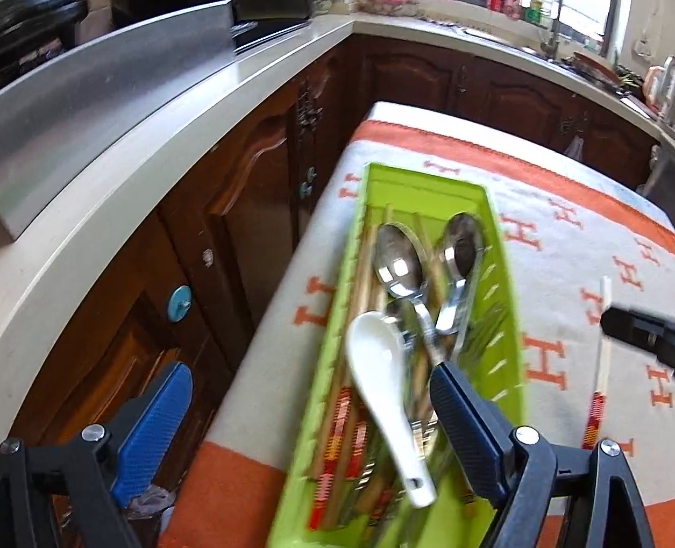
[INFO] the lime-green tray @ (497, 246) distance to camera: 0.24 m.
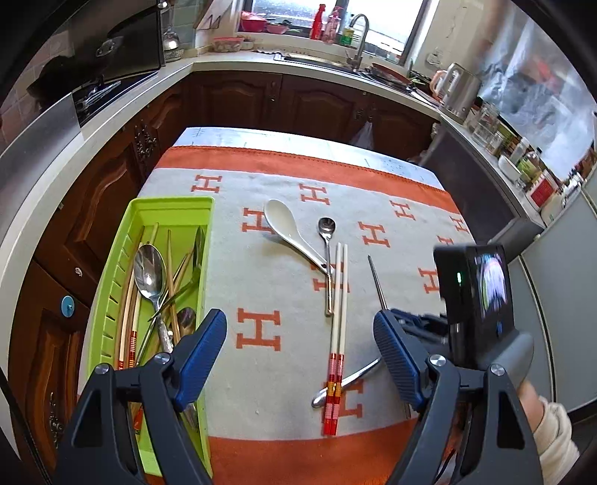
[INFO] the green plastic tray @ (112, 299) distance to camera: 0.19 m.
